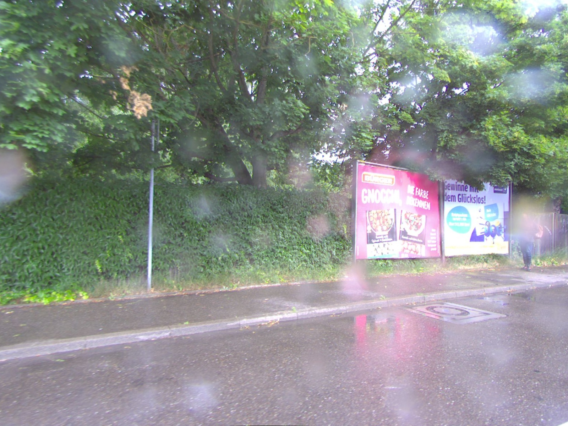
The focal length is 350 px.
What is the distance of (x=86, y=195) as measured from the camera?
6.50 m

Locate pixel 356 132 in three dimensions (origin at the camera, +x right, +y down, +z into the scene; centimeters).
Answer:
(154, -164, 748)

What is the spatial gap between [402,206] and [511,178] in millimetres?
2877

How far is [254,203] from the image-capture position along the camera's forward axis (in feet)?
27.9

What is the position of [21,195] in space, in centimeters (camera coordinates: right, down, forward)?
(-463, -29, 601)

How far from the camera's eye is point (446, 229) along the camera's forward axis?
39.0 ft

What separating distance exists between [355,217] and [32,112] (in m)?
7.78

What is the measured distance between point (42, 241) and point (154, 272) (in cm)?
205

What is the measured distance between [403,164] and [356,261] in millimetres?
3393

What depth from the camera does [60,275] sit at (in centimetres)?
629

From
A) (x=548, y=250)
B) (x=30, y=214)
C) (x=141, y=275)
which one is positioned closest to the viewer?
(x=30, y=214)

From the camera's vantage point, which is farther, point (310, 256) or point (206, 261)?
point (310, 256)

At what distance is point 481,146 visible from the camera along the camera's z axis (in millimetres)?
9570

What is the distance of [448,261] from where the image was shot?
37.6 ft

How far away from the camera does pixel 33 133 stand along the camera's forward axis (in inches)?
153

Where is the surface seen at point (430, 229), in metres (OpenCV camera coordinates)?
(4.72, 0.52, 11.45)

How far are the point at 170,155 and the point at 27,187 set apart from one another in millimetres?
2645

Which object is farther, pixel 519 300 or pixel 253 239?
pixel 519 300

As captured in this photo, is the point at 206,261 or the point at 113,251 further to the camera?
the point at 206,261

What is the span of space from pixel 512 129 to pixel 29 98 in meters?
10.2

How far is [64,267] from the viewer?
6.32m

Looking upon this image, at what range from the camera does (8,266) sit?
5890mm

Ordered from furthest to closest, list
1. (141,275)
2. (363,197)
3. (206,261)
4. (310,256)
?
(363,197), (310,256), (206,261), (141,275)
